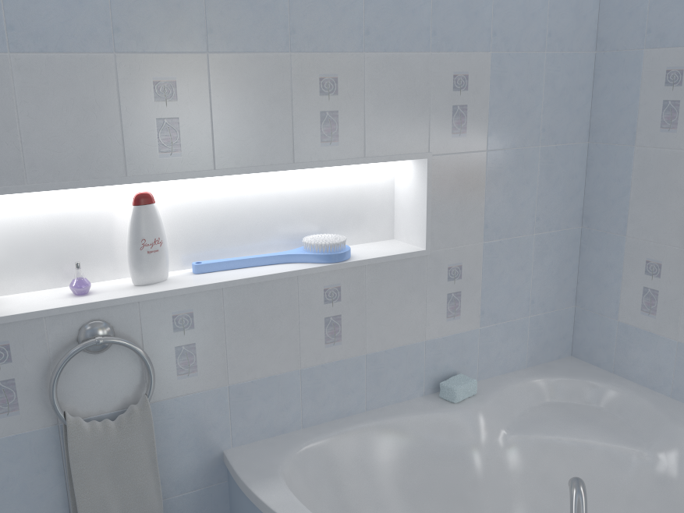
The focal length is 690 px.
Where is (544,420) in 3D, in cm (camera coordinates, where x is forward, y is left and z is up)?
(256, -74, -60)

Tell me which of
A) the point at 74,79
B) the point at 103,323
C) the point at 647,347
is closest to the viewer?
the point at 74,79

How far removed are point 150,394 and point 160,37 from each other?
39.2 inches

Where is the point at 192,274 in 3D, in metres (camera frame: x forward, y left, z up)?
(2.16, 0.47, -0.06)

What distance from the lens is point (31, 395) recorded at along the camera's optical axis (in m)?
1.86

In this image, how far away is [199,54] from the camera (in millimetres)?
1902

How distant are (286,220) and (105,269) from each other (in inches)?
24.3

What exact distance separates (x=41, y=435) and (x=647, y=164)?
7.15ft

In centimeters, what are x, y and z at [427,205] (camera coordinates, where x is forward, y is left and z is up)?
(239, -29, 17)

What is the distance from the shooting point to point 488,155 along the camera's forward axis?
8.15 feet

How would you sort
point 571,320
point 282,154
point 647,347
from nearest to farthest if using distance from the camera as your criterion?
point 282,154
point 647,347
point 571,320

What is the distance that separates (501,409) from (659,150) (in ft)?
3.52

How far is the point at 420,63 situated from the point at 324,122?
0.40m

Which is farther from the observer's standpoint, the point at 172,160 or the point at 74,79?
the point at 172,160

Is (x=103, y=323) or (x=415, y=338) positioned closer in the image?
(x=103, y=323)

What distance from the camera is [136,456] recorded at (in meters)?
1.98

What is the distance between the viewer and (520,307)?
2721 millimetres

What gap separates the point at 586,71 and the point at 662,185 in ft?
1.70

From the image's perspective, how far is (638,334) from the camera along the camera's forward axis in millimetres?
2627

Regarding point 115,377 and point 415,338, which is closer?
point 115,377

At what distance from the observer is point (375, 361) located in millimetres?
2424

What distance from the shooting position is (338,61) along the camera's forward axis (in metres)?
2.12

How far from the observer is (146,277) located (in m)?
2.03
